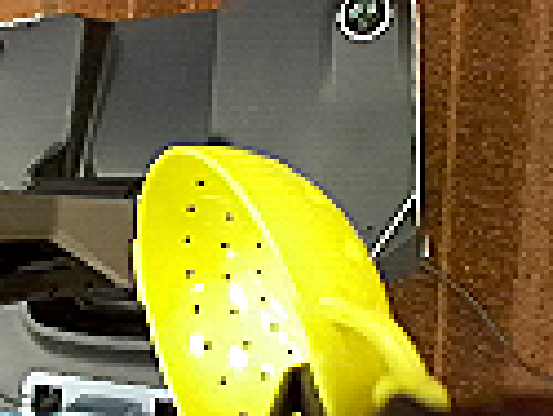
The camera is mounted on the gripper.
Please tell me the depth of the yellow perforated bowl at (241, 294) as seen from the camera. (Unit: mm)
209

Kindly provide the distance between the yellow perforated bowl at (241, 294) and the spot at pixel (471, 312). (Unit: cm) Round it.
56

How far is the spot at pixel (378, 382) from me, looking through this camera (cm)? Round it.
10

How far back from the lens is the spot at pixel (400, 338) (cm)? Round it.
10

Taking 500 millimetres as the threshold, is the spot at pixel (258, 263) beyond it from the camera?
No.

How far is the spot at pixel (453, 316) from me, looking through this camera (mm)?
651

